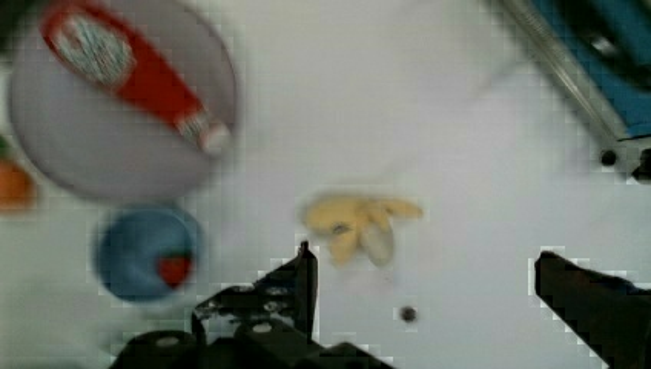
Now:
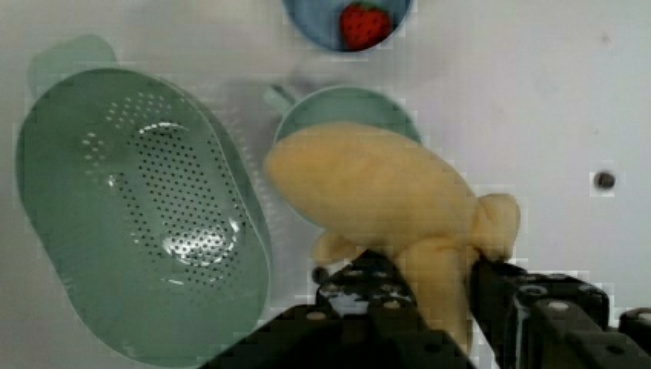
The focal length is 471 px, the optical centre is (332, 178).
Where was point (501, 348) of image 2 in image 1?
on the gripper
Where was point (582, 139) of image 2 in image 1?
out of view
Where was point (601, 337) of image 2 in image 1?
on the gripper
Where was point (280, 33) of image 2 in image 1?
out of view
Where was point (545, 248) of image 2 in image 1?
out of view
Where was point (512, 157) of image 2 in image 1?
out of view
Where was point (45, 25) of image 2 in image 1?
out of view
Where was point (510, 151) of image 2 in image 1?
out of view
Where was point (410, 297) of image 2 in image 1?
on the gripper
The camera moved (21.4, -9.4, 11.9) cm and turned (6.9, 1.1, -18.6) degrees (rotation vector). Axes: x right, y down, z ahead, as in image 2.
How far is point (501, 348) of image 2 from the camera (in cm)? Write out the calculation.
Match in image 1: it moves with the camera, so can't triangulate
Depth by eye: about 13.6 cm
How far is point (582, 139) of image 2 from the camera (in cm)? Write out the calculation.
Match in image 1: out of view, so can't triangulate
Depth by eye: about 45.7 cm
